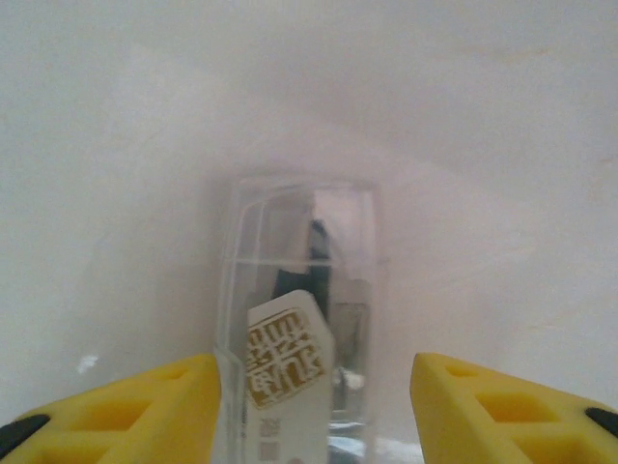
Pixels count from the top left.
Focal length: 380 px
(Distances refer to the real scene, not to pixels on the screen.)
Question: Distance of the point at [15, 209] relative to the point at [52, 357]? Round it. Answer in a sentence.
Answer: The Euclidean distance from the point at [52, 357] to the point at [15, 209] measures 4 cm.

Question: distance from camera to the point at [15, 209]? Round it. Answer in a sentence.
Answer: In camera coordinates, the point at [15, 209] has a depth of 10 cm.

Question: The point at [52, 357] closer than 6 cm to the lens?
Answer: no

